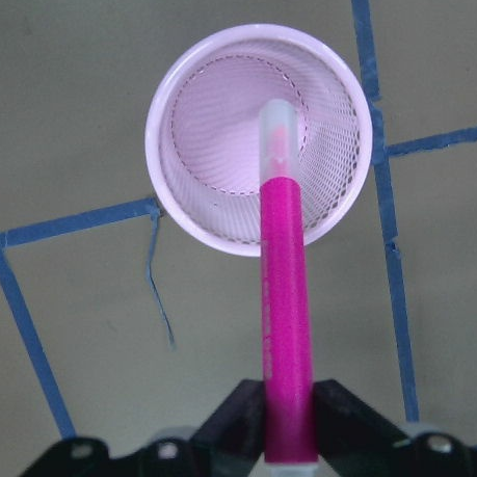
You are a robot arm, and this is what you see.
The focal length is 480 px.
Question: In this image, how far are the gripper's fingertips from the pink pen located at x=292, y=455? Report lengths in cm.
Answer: 2.2 cm

